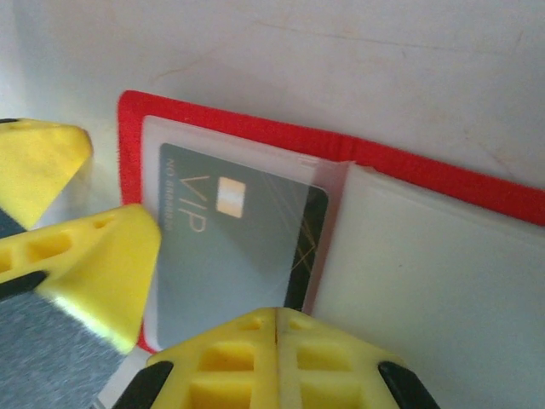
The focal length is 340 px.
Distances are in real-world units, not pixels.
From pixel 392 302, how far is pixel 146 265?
0.071m

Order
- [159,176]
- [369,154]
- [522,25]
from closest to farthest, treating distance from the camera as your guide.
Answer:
[522,25]
[369,154]
[159,176]

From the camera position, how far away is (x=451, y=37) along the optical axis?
67 millimetres

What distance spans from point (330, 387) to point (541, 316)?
47 mm

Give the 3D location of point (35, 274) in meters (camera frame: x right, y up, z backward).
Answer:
(-0.053, -0.016, -0.075)

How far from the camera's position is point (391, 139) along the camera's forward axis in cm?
7.9

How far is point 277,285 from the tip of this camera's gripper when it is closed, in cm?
1.1

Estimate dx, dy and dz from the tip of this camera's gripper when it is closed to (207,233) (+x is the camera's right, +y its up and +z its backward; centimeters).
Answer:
(-2.1, 2.5, -1.0)

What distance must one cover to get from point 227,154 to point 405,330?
2.60 inches

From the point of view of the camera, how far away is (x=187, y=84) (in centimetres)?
11.6

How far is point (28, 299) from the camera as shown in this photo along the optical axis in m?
0.071

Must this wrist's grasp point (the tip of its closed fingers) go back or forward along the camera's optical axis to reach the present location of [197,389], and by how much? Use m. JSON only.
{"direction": "back", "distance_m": 0.034}

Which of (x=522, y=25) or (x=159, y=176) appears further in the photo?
(x=159, y=176)

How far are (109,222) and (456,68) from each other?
94mm

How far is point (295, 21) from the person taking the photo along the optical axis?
0.087m

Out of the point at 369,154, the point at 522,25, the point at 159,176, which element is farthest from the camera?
the point at 159,176

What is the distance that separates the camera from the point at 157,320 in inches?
5.17

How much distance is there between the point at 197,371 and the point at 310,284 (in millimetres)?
41

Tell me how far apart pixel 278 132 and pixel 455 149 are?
0.041 metres

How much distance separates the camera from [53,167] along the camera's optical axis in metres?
0.170

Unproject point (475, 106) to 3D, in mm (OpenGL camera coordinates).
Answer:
(42, 20, -67)

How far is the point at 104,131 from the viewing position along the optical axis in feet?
0.519

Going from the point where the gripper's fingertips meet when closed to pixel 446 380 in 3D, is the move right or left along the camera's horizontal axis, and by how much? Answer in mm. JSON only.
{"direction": "right", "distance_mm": 43}

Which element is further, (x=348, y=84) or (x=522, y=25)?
(x=348, y=84)

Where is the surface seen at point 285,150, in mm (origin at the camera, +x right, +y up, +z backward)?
(4, 14, -85)

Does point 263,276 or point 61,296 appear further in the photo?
point 263,276

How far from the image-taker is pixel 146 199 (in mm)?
111
